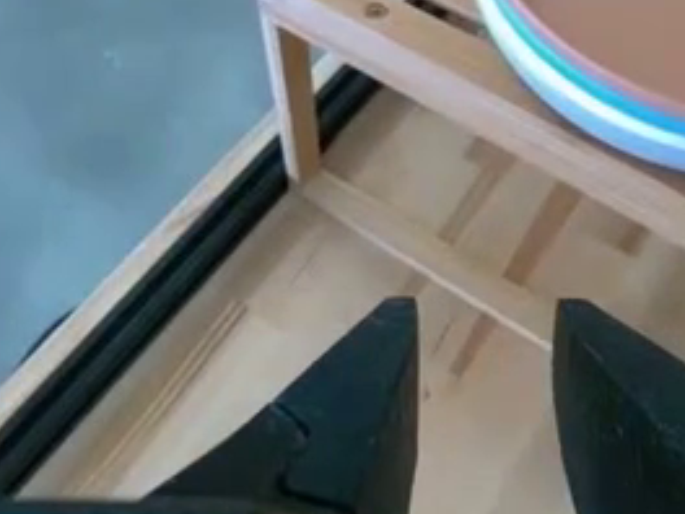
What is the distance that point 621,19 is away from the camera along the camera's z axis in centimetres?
28.5

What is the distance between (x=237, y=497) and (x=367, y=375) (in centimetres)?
2.4

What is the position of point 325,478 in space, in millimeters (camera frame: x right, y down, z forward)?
(-1, 16, 63)

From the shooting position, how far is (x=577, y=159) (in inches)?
11.56

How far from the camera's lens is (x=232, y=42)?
169.5 cm

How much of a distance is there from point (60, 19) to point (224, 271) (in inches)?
58.06

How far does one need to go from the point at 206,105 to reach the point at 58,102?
28.3cm

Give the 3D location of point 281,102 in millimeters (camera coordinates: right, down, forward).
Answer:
(-29, -76, 413)

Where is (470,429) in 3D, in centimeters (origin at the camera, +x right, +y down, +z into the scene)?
(6.4, 8.4, 41.3)

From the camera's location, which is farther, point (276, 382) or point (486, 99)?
point (276, 382)

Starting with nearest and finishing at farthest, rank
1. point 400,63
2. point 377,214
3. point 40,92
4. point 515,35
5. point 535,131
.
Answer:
point 515,35 → point 535,131 → point 400,63 → point 377,214 → point 40,92

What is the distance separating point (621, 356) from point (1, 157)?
5.372 feet

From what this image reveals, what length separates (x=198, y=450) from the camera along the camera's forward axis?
0.416 meters

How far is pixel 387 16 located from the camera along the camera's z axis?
320mm

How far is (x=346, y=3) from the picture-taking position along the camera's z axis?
0.325 meters

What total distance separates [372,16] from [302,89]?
3.73 inches

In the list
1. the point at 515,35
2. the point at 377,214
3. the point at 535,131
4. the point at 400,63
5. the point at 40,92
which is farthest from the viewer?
the point at 40,92

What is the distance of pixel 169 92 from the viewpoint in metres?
1.638

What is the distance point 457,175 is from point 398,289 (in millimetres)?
82

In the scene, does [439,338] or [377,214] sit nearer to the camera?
[439,338]

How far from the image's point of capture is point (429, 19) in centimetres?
31.8

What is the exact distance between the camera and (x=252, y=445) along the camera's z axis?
2.71 inches

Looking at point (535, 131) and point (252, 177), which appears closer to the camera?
point (535, 131)
